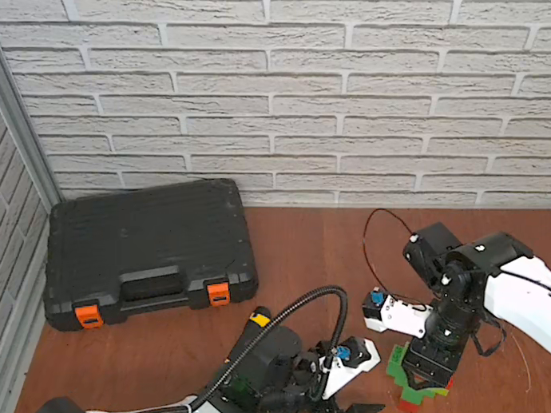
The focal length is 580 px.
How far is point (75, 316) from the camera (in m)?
0.99
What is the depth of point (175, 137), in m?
1.14
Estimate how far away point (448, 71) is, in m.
1.03
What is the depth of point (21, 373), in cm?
99.9
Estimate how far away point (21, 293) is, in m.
1.14
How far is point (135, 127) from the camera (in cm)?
112.2
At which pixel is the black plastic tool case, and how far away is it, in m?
(118, 257), 1.046 m
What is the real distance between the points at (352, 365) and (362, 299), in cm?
11.5
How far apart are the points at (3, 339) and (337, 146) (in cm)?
73.4
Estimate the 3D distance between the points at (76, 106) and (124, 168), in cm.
16.1
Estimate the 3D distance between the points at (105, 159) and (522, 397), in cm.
91.3
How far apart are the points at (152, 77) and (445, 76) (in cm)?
52.9
